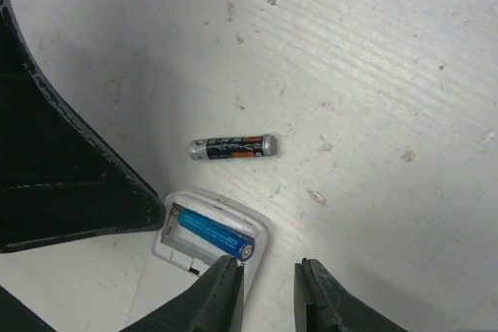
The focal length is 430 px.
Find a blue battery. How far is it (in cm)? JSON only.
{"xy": [222, 236], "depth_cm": 19.9}
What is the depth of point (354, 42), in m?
0.188
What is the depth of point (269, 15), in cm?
19.7
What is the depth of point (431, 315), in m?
0.193
